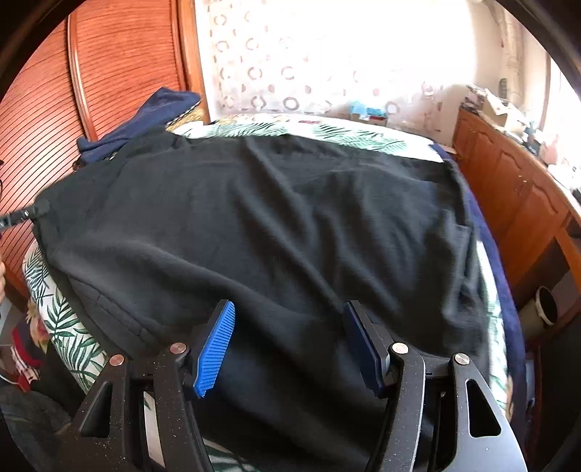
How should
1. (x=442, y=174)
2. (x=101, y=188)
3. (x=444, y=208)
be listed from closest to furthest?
(x=444, y=208)
(x=442, y=174)
(x=101, y=188)

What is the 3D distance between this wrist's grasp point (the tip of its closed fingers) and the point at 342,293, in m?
0.035

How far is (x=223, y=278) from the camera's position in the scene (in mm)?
150

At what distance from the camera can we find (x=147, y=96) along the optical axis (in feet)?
2.648

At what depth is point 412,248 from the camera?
0.492ft

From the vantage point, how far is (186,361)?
2.77 inches

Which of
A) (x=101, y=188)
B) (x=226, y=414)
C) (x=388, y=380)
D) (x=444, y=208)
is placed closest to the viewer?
(x=388, y=380)

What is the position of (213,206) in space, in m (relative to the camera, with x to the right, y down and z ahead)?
(-0.071, -0.040, 0.208)

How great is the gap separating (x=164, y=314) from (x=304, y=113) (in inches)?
83.03

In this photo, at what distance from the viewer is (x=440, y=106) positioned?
1.314m

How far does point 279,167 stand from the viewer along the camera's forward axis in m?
0.253

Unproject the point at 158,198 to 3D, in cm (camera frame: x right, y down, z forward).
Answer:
(-14.9, -5.9, 23.0)

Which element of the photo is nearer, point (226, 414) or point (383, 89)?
point (226, 414)

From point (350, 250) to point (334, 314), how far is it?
5.0 centimetres

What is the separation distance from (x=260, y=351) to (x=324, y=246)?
85 mm

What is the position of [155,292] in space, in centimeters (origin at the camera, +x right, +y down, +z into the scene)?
(-9.8, 3.2, 14.7)

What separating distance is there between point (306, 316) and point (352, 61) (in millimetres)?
2039

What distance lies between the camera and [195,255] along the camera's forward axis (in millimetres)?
169

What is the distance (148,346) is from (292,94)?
7.016 ft

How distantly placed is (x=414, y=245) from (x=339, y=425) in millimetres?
130

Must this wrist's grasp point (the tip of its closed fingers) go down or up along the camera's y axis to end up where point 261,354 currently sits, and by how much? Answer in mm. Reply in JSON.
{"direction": "down", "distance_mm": 22}

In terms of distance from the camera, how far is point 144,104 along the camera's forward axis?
39.1cm

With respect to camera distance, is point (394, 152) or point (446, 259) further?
point (394, 152)

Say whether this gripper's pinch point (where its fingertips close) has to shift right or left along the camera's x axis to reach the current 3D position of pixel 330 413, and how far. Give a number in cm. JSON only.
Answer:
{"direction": "right", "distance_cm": 2.0}

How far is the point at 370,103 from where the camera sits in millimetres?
1558

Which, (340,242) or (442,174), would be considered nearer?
(340,242)

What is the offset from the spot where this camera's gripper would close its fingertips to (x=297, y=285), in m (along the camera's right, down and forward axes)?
(0.005, -0.013, 0.016)
